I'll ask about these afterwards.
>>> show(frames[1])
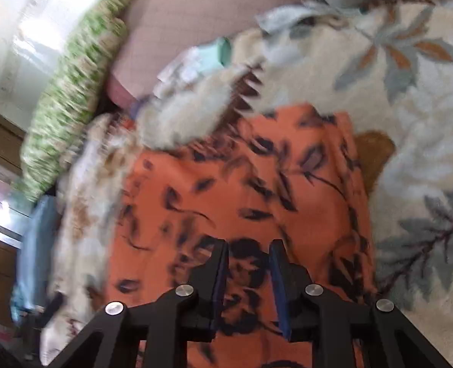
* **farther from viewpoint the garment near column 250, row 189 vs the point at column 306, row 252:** The garment near column 250, row 189.
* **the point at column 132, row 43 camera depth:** 0.39 meters.
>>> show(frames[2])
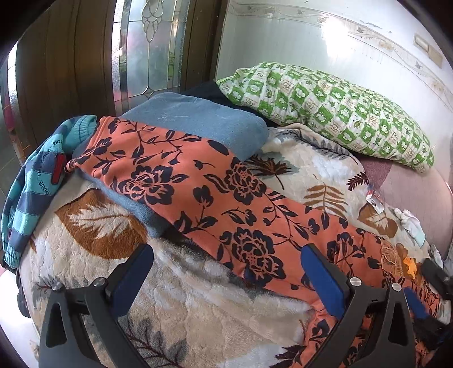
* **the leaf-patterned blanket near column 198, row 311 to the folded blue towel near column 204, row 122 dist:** 0.28 meters.
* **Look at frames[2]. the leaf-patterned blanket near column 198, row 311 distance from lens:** 0.13 meters.
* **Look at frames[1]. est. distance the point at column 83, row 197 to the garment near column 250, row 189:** 0.46 meters.
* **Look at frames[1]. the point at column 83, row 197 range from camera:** 0.45 meters.
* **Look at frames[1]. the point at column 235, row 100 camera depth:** 0.27 meters.
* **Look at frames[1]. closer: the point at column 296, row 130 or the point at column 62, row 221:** The point at column 296, row 130.
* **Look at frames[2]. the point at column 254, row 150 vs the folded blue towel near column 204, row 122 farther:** The point at column 254, row 150.
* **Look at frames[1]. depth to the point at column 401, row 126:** 0.14 meters.
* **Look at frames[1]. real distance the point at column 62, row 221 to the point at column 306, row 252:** 0.62 meters.
